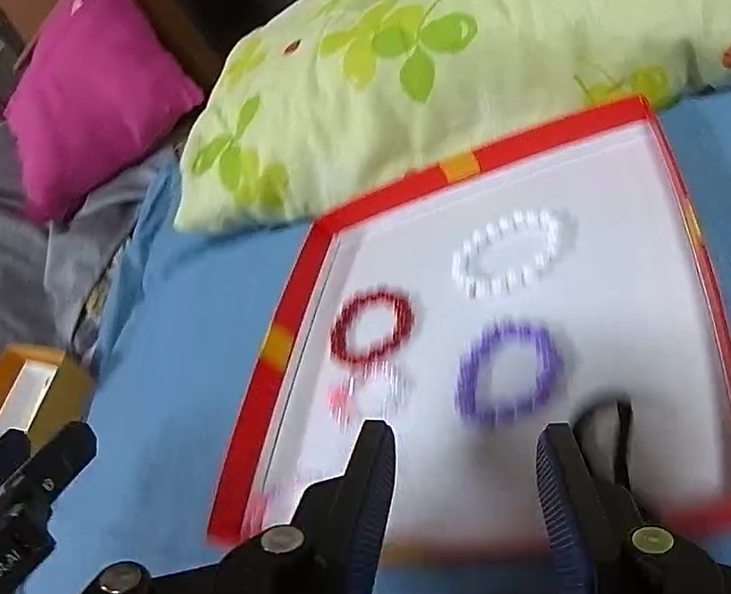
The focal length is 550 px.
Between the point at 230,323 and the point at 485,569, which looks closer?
the point at 485,569

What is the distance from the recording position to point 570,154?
1.090ft

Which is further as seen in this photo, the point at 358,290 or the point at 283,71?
the point at 283,71

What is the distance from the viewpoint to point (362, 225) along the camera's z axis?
1.408ft

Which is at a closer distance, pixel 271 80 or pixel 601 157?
pixel 601 157

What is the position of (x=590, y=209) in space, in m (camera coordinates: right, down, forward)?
(0.129, -0.051, 0.295)

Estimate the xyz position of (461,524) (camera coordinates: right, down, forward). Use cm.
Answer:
(3.9, 9.9, 22.2)

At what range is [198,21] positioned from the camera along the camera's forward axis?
0.916 meters

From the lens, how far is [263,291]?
47.7cm

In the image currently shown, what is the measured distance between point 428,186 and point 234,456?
0.229 m

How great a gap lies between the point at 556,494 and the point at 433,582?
0.149 metres

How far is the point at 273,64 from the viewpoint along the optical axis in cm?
49.7

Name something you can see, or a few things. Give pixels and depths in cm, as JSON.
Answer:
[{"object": "flat box", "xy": [723, 342], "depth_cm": 18.3}, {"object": "folded blanket", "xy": [585, 20], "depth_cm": 29.5}]

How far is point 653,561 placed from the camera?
66 mm

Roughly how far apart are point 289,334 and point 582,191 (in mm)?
214

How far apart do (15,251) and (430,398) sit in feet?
2.633

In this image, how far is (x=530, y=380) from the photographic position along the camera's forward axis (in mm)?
246

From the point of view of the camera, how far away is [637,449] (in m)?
0.194
